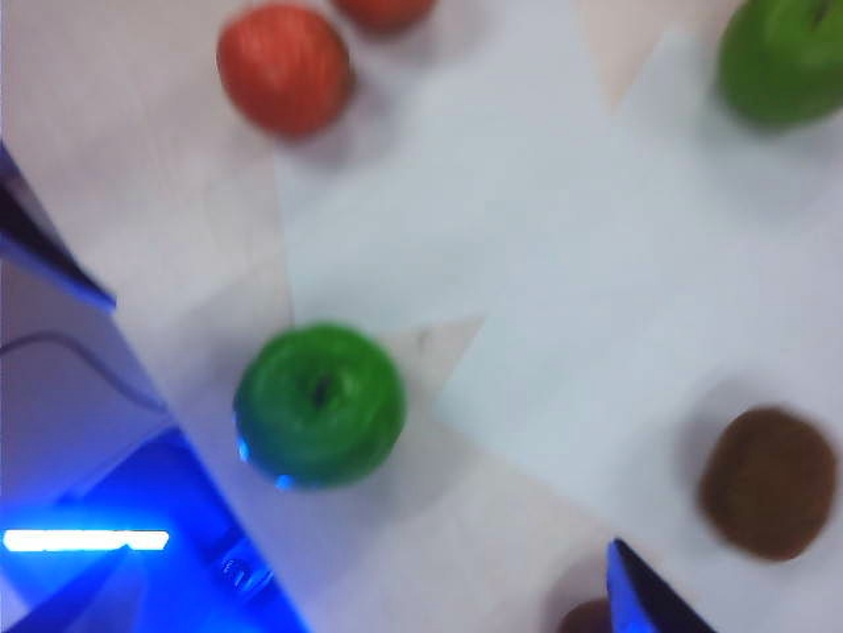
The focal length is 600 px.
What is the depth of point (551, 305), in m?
0.339
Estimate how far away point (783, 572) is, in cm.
29.4
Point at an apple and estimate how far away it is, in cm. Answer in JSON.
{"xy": [320, 408], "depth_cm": 26.1}
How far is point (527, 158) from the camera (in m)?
0.367
